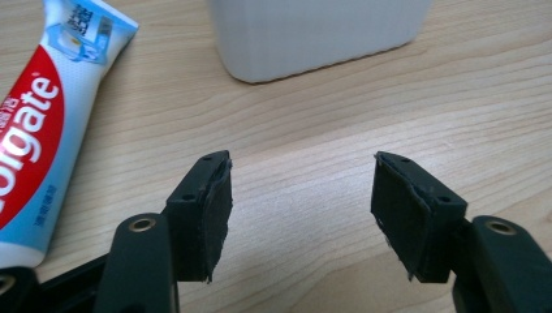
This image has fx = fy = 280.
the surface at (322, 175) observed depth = 6 in.
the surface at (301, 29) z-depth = 6 in.
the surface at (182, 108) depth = 7 in.
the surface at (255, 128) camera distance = 7 in.
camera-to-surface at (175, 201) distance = 3 in.
